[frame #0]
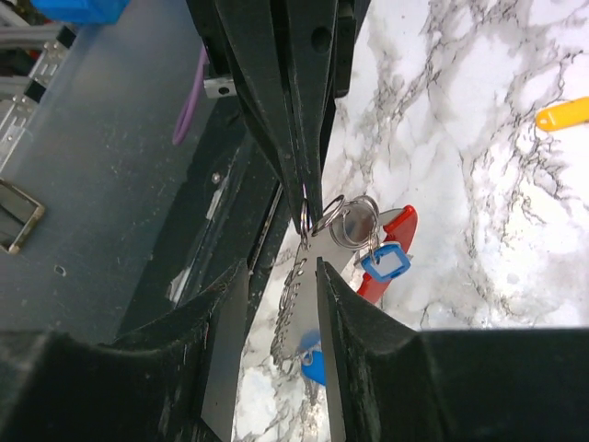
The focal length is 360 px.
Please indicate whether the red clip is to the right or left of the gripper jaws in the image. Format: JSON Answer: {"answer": "right"}
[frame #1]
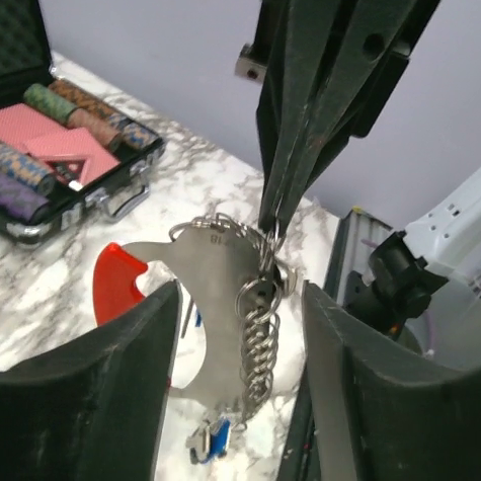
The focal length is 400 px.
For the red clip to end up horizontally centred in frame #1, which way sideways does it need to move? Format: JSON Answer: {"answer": "right"}
